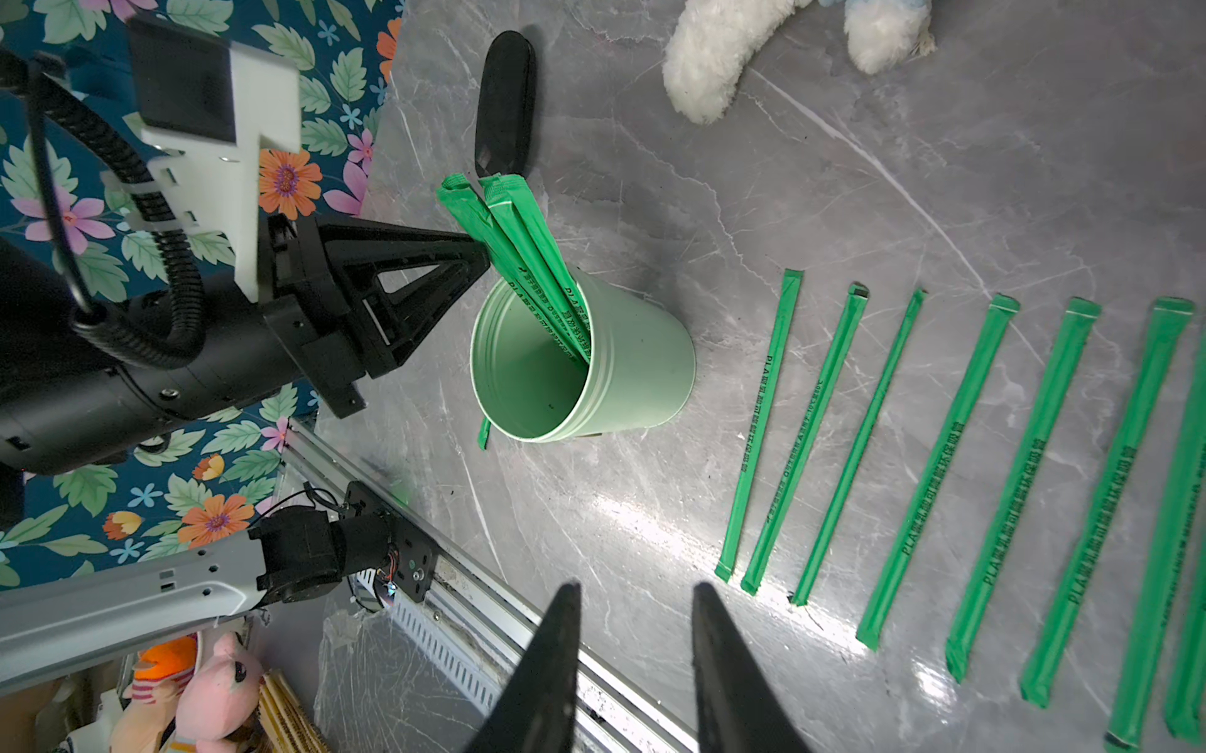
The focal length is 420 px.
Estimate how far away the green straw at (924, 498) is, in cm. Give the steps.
Physical size ≈ 23.4 cm
Endpoints: (864, 643), (1008, 297)
Size in pixels = sqrt((1008 - 864)^2 + (643 - 297)^2) = 375 px
Depth = focal length * physical size / size in pixels = 420 * 23.4 / 375 = 26.2 cm
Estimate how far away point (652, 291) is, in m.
0.396
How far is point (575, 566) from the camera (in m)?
0.417
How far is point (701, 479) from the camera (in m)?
0.360
